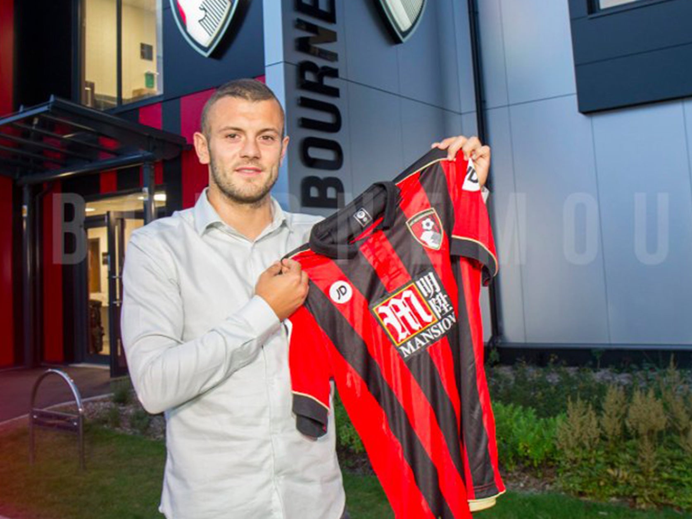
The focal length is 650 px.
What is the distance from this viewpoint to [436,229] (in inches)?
94.5

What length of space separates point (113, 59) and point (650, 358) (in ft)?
32.5

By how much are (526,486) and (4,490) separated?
4151 mm

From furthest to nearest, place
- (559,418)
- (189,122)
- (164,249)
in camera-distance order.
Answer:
(189,122) > (559,418) > (164,249)

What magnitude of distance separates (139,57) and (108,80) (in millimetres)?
948

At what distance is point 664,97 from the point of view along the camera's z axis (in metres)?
9.09

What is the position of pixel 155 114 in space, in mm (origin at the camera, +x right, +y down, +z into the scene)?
(-3049, -2324, 10235)

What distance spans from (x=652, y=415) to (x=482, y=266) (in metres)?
3.01

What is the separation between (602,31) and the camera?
9.59 meters

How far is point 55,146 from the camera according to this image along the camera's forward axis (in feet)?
33.1

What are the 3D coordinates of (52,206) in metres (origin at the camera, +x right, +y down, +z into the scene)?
(-5.49, -0.99, 11.92)

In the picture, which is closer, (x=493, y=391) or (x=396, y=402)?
(x=396, y=402)

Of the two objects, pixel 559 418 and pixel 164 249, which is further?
pixel 559 418

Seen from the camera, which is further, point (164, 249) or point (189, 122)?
point (189, 122)

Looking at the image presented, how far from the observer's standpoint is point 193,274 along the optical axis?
1862 mm

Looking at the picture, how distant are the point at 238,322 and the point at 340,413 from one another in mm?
4660

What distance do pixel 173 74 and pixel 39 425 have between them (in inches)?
225

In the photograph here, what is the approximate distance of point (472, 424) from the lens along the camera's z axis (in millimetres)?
2267

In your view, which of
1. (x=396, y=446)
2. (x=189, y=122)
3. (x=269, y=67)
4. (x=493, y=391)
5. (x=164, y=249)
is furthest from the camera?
(x=189, y=122)

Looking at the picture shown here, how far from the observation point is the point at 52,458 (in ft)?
20.0

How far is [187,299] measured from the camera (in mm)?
1834

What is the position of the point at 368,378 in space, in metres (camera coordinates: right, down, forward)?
(0.08, 0.41, 2.25)

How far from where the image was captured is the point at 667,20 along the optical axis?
9.11 meters
